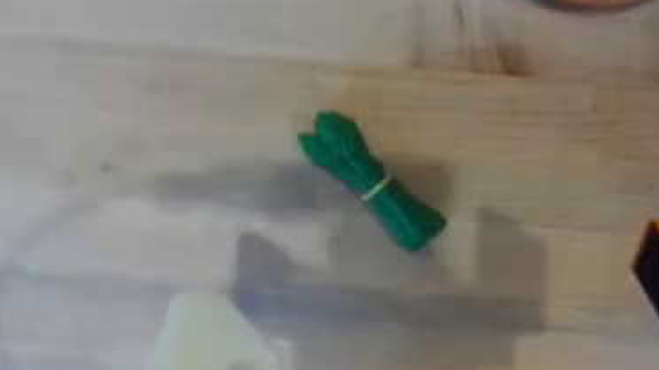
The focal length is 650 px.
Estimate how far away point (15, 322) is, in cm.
37.9
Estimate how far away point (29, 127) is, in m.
0.380
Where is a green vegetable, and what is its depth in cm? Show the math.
Location: (373, 178)
Endpoints: (314, 123), (434, 238)
Size in the image = sqrt((434 - 314)^2 + (238 - 123)^2) = 166 px
Actual size ≈ 9.5 cm
Distance from the camera = focal length * actual size / size in the image = 650 * 9.5 / 166 = 37.2 cm
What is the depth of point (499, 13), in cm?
39.9
